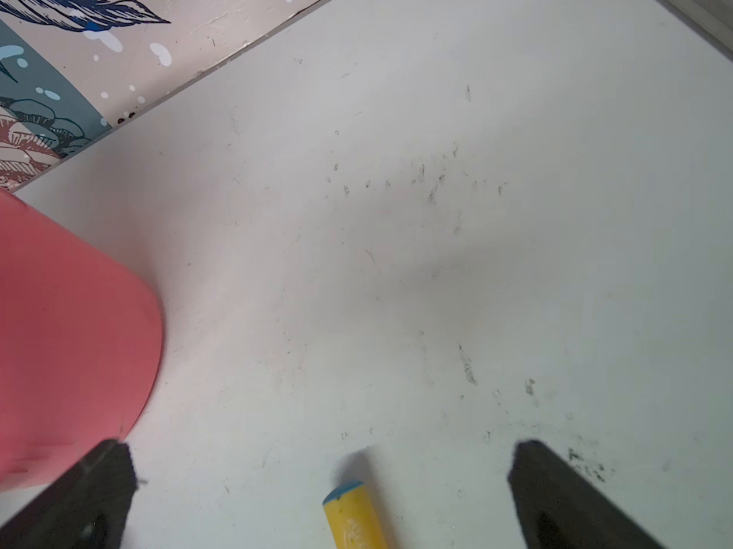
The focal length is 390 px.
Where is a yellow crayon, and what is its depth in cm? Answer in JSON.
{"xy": [356, 530], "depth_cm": 19.9}
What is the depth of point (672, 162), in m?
0.23
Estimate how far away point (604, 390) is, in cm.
20.3
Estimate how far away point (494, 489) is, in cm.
20.3
